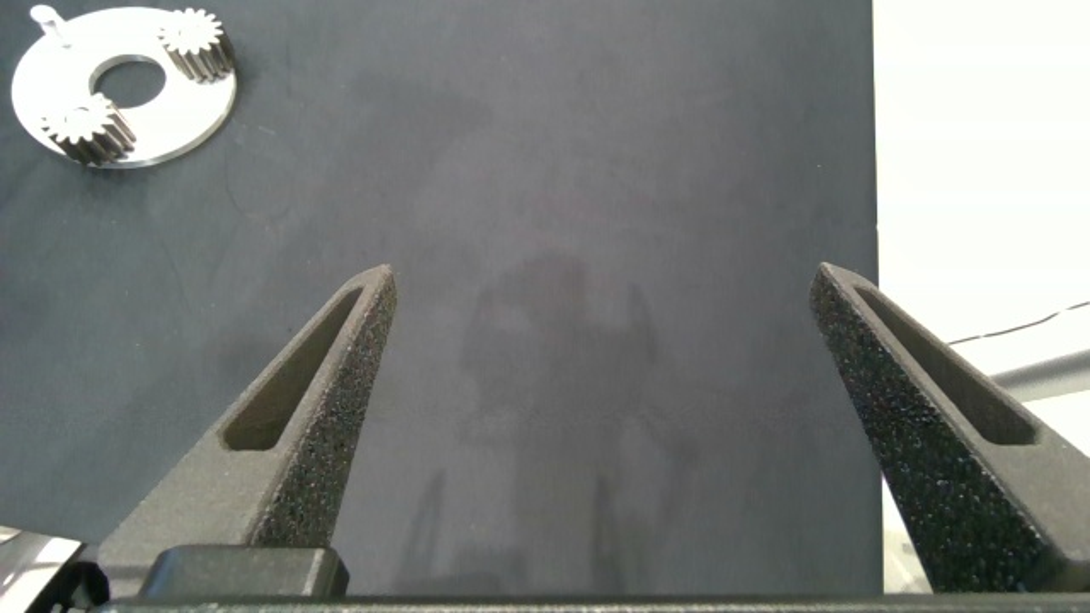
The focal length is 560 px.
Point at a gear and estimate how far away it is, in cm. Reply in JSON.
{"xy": [195, 40], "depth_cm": 38.3}
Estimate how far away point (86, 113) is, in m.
0.353
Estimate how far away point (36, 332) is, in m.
0.334
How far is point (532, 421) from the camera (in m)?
0.354
